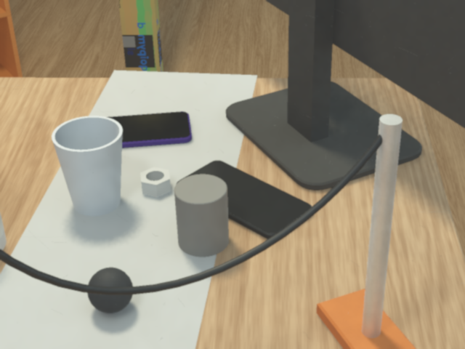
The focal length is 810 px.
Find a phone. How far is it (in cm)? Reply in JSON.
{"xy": [255, 200], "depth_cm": 88.4}
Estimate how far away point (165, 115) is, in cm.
104.7
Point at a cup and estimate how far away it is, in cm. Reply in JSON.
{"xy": [91, 166], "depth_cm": 83.6}
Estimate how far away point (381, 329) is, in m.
0.705
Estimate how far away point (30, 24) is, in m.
2.894
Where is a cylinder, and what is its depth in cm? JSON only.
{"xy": [202, 215], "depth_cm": 78.8}
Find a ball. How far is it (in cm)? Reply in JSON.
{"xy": [110, 281], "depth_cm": 73.0}
